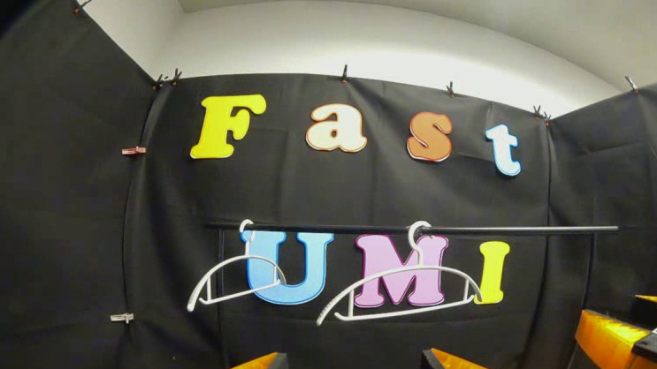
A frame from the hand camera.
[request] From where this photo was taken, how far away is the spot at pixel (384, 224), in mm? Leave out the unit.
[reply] 1008
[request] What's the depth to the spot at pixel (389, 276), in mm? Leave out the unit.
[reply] 950
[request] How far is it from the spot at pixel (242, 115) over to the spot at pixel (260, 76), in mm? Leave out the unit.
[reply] 241
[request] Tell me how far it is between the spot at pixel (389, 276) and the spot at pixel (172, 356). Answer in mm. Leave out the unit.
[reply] 979
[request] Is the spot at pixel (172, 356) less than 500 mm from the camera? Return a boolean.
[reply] False
